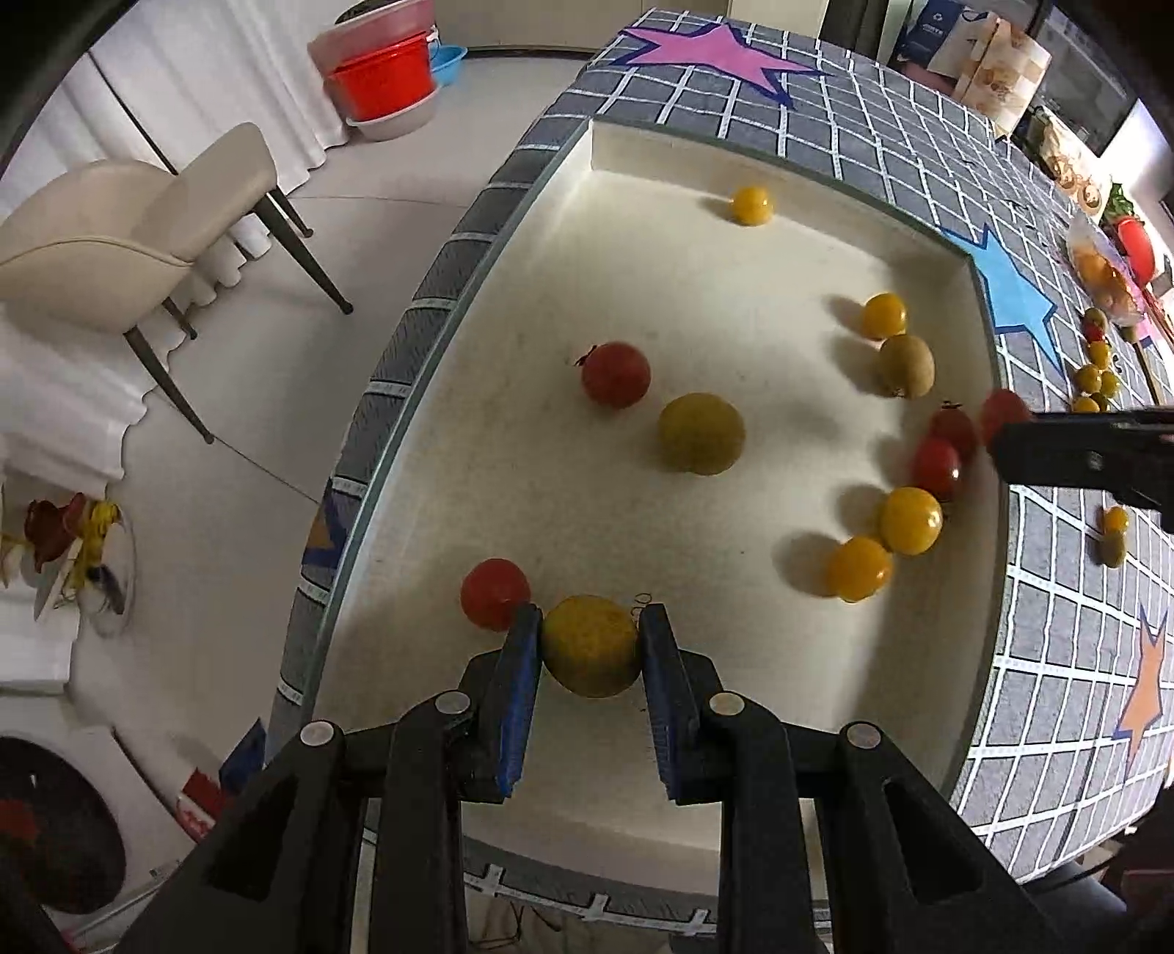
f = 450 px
(1) Spin the picture a full turn in its own plane. Which side of the brownish kiwi is the dull yellow-green round fruit at [701, 433] on then, right or left?
Solution: left
(2) Which direction would be a mistaken instruction for sliding from the brownish kiwi over to the dull yellow-green round fruit at [701, 433] in this image, left or right?
Solution: right
